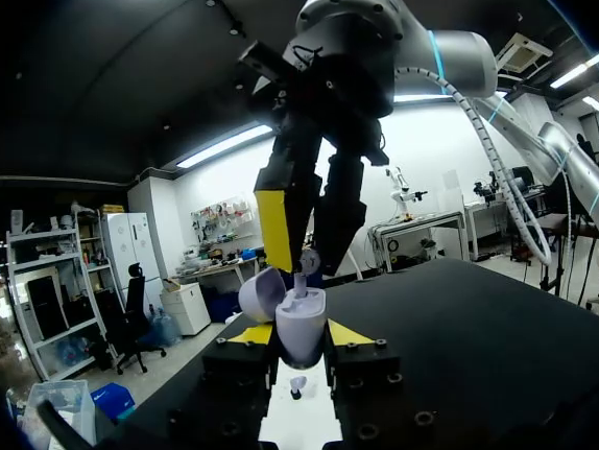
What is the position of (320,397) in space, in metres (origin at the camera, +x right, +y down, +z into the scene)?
(0.024, 0.199, 0.198)

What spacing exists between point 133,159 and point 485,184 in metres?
5.572

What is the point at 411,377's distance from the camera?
0.191 m

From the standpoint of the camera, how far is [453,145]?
2678 millimetres

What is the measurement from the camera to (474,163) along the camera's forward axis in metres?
2.584

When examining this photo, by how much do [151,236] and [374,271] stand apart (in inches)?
138.36

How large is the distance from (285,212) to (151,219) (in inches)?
151.43

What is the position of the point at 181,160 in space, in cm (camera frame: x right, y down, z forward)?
(-187.7, -105.2, 304.1)

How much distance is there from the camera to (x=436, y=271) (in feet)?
1.681

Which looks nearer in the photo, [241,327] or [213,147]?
[241,327]

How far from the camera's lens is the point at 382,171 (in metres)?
2.933

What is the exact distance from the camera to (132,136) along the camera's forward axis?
8.831 feet

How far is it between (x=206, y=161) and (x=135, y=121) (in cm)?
152.9

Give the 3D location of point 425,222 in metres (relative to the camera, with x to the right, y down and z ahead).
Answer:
(1.301, -0.038, 2.024)

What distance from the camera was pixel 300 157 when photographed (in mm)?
100

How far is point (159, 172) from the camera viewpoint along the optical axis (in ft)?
11.009

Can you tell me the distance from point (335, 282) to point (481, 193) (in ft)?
7.935

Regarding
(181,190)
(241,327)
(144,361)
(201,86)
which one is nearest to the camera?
(241,327)

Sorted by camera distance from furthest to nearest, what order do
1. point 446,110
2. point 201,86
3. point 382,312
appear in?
point 446,110 > point 201,86 > point 382,312

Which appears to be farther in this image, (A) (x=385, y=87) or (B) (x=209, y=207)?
(B) (x=209, y=207)

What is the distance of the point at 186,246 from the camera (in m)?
3.569

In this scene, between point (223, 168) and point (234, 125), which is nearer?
point (234, 125)

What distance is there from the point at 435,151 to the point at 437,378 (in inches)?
136.04
